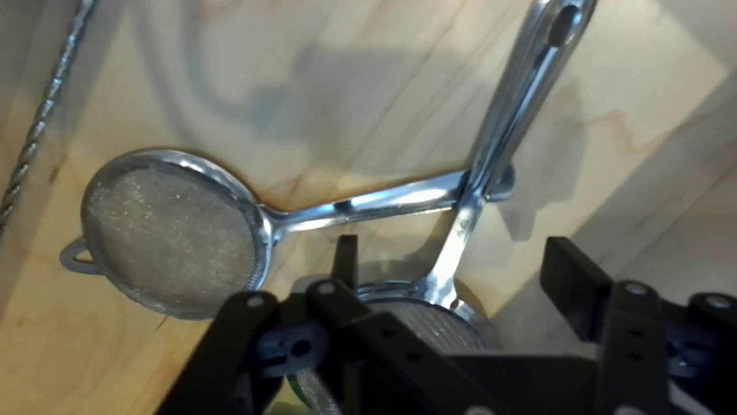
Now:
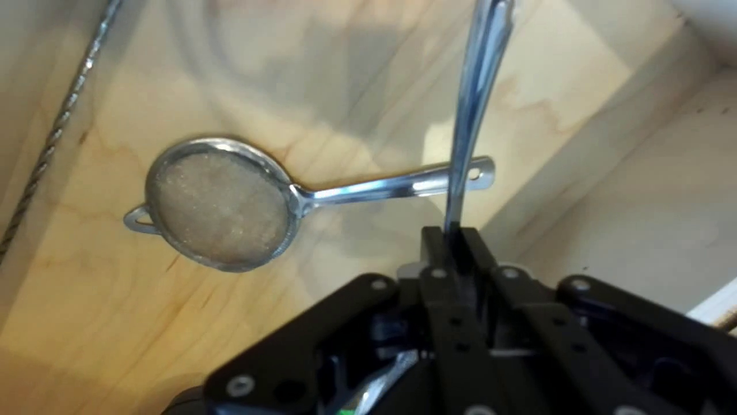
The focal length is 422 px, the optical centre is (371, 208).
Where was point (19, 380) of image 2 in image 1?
out of view
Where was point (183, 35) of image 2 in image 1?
[168, 46]
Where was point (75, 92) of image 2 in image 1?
[41, 119]
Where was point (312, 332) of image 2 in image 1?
on the gripper
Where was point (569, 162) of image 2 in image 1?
[646, 187]
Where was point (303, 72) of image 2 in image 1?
[314, 86]
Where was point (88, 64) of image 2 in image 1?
[56, 86]
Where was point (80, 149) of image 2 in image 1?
[51, 188]
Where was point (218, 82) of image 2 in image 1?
[211, 102]
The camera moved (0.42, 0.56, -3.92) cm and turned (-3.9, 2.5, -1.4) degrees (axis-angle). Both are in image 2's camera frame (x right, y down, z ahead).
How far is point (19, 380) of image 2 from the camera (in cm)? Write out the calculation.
Same point in image 1: out of view, so can't triangulate
Estimated depth ~ 27.4 cm
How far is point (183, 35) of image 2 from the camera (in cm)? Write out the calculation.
Same point in image 1: (168, 46)
Lens distortion: small
With the camera's turn undone = (168, 46) rotated by (3.9, -2.5, 1.4) degrees = (143, 2)
Disparity in x = 143 - 183 = -40 px
Pixels from centre = 143 - 371 = -228 px
Depth = (focal length * move right - pixels from centre * move ahead) / disparity = (422 * 0.42 - (-228) * (-3.92)) / (-40) = (177.24 - 893.76) / (-40) = -716.52 / (-40) = 17.9 cm
